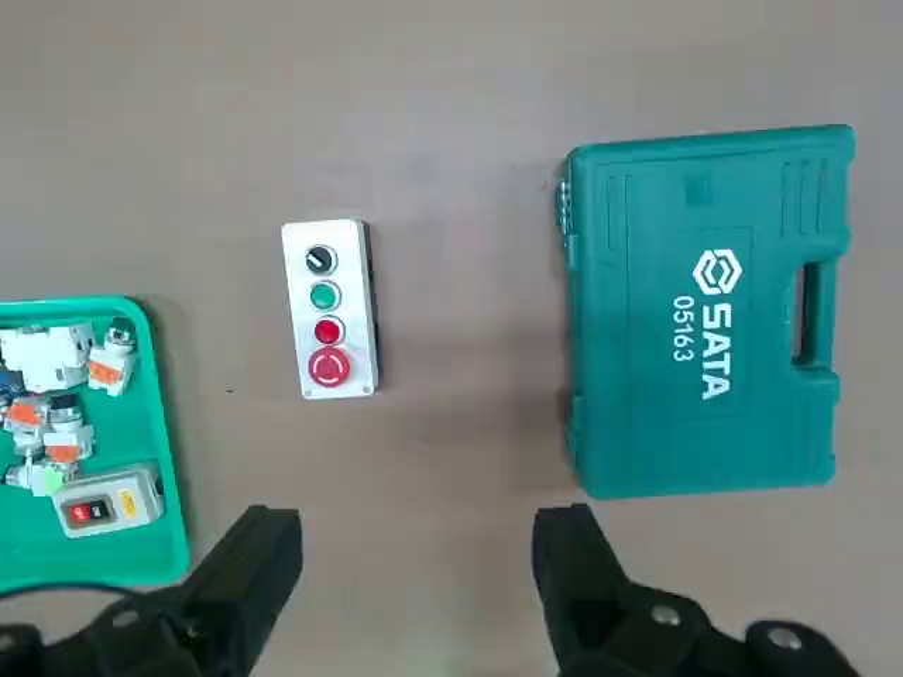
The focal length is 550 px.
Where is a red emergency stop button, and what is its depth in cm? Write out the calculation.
Pixel: (328, 367)
Opposite edges: (315, 351), (345, 381)
Apparent span = sqrt((345 - 315)^2 + (381 - 351)^2) = 42 px
Actual span: about 3.9 cm
Depth = focal length * actual span / apparent span = 550 * 3.9 / 42 = 51.1 cm
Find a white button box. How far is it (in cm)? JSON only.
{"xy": [328, 309], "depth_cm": 50.8}
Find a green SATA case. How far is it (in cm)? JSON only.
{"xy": [706, 312], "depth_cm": 50.9}
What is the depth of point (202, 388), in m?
0.61
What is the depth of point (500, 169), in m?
0.55
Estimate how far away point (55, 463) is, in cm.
59.6
